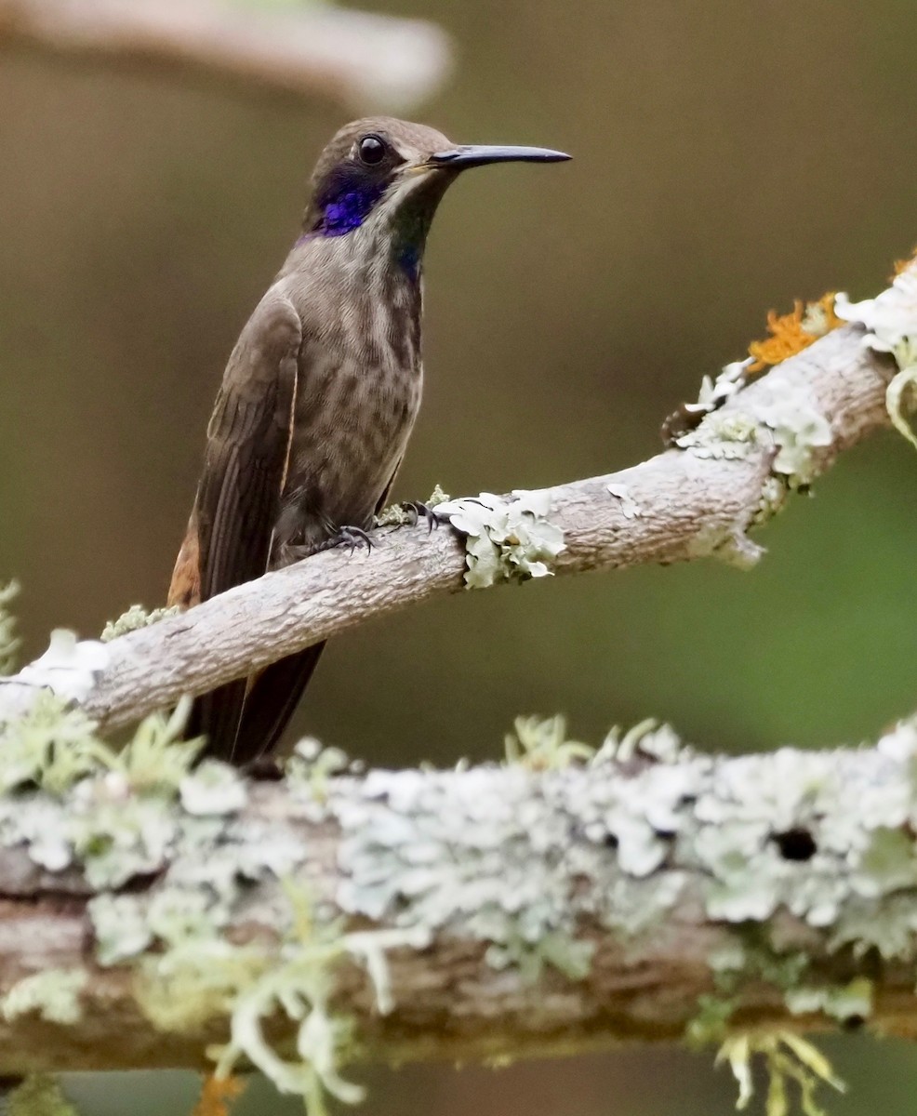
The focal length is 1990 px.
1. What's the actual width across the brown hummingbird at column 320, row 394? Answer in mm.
Roughly 24 mm.
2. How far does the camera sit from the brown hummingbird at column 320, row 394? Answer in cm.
Its depth is about 25.2 cm.
